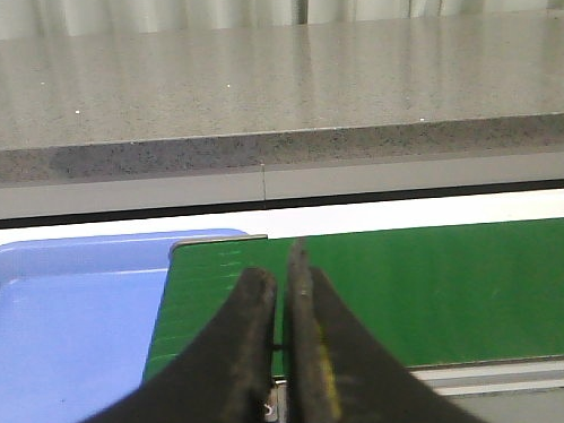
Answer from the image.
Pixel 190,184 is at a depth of 62 cm.
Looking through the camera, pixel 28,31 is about 115 cm away.
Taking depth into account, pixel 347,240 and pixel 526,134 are 28 cm apart.
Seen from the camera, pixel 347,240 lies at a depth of 44 cm.
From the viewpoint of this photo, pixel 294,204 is 64 cm away.
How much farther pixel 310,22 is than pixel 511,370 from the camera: 78 cm.
